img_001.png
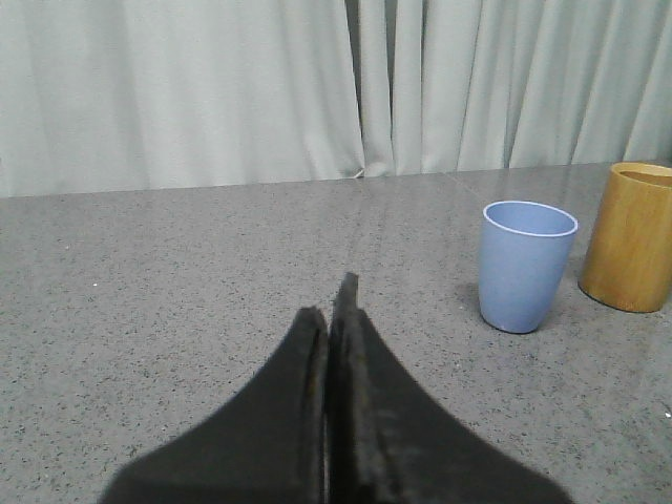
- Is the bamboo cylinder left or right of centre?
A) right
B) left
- A
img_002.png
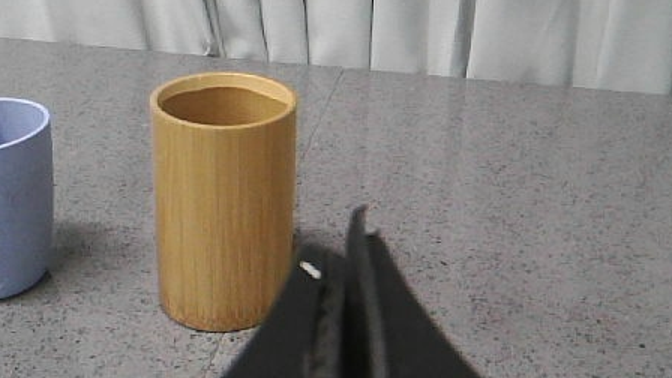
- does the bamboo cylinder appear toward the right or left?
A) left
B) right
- A
